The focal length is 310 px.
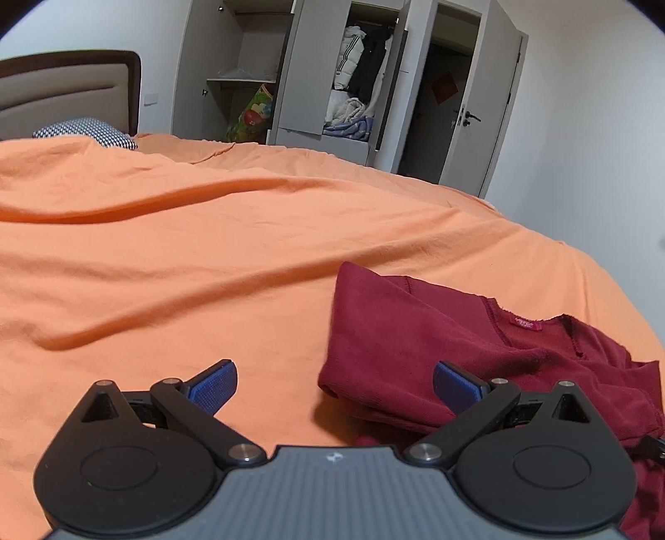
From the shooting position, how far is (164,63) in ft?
5.66

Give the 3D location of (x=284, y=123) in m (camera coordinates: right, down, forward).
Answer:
(-0.465, -1.511, 2.517)

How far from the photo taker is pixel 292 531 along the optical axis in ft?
0.15

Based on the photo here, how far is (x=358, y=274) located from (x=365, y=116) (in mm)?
2632

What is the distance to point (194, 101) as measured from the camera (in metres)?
2.34

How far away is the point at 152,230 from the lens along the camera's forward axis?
1.106 ft

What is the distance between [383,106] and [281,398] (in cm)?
275.0

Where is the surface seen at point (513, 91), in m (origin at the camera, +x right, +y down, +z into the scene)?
(1.651, -1.832, 2.072)

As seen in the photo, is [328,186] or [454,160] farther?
[454,160]

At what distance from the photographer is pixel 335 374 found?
198 millimetres

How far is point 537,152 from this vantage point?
7.588 feet

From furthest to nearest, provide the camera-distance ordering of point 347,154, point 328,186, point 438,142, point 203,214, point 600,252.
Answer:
point 438,142, point 347,154, point 600,252, point 328,186, point 203,214

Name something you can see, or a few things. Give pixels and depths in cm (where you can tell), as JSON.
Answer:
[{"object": "open wardrobe", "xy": [358, 83], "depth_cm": 235.3}, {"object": "checked pillow", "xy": [87, 131]}, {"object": "padded headboard", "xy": [62, 96]}, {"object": "open door", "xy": [499, 112], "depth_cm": 213.9}]

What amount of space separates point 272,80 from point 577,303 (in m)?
2.92

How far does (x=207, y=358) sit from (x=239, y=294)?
0.264 feet

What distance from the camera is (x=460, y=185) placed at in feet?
7.67

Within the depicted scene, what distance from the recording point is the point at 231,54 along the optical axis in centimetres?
250.7
